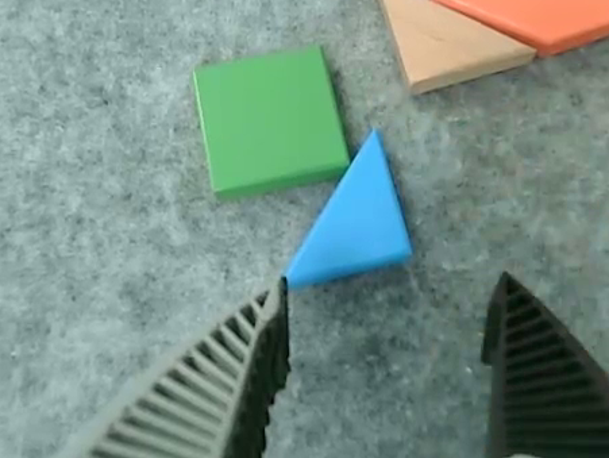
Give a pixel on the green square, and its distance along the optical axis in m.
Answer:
[272, 119], 0.141 m

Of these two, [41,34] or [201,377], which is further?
[41,34]

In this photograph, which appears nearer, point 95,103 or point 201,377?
point 201,377

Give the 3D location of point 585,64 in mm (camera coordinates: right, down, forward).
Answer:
(71, -42, 152)

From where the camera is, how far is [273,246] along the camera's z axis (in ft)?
0.464

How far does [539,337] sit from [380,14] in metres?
0.093

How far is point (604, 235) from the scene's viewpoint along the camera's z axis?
143mm

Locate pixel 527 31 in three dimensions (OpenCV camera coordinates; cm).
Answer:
(5.4, -4.8, 14.6)

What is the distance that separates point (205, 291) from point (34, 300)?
0.123 feet

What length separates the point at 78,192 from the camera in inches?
5.68

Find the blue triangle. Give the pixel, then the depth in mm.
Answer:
[358, 227], 132 mm

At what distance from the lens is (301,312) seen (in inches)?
5.48

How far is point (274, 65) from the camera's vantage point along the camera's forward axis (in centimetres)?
14.4

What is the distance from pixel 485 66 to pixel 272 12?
2.16 inches

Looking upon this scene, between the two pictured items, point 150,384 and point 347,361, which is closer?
point 150,384

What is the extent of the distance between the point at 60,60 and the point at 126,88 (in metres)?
0.019

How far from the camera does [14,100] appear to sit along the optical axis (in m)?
0.151

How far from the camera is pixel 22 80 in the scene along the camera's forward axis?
15.2cm

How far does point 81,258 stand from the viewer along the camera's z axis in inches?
5.56
